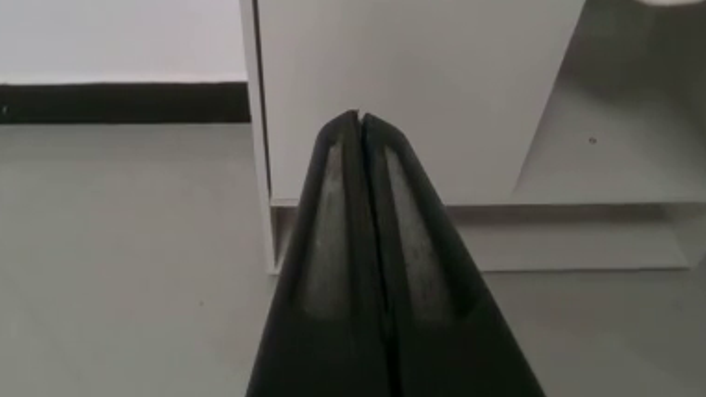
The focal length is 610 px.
In the real scene, the spot at <199, 140> and the spot at <67, 301> are separated by 0.28 m, point to point.
The vector from the spot at <204, 381> to the spot at <629, 230> has a length of 0.53 m.
Of the spot at <199, 140> and the spot at <193, 307>, the more remote from the camera is the spot at <199, 140>.
The distance of the spot at <521, 117> from the spot at <217, 117> is about 0.46 m.
Measured from the camera, the closer of the spot at <204, 381> and the spot at <217, 117> is the spot at <204, 381>.
When the spot at <521, 117> and the spot at <67, 301> are compared by distance to the camera, the closer is the spot at <521, 117>.
The spot at <629, 230> has a depth from the camera of 0.77 m.
